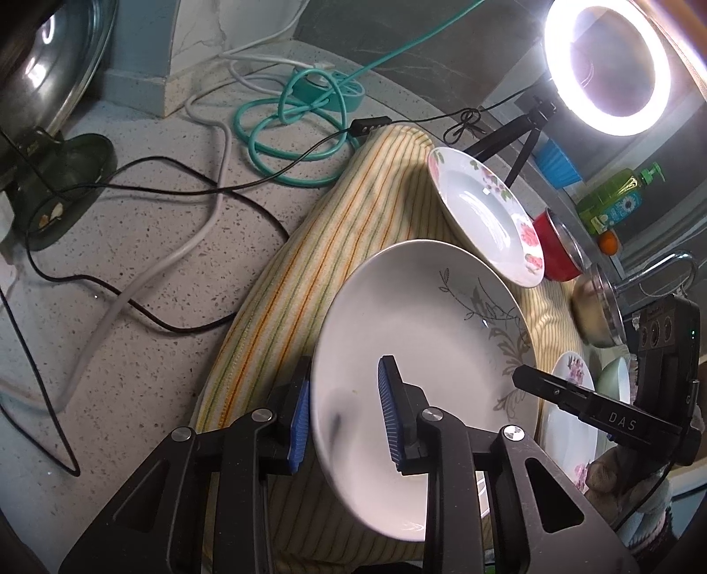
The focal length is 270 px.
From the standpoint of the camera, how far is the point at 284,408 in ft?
0.273

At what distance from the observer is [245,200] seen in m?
0.204

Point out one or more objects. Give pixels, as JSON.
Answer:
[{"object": "ring light", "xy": [606, 66]}, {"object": "steel bowl", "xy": [597, 309]}]

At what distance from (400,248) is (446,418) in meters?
0.099

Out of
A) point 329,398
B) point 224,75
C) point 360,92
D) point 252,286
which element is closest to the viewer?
point 329,398

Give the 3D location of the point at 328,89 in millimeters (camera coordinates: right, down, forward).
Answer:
(-28, -274, 290)

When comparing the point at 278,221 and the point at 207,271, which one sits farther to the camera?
the point at 278,221

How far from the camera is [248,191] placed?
21.0cm

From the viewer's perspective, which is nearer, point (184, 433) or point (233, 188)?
point (184, 433)

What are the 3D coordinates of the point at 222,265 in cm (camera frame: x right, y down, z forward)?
(-9.0, -1.9, 17.6)

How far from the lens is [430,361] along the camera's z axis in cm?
16.7

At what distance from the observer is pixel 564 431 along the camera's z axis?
21.2 centimetres

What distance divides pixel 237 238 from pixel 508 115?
23.45 inches

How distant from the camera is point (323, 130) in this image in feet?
0.948

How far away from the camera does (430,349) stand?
17.0 cm

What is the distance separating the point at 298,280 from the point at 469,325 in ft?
0.419

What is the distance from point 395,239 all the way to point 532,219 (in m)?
0.454

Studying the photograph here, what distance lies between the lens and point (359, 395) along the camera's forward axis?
0.444 ft
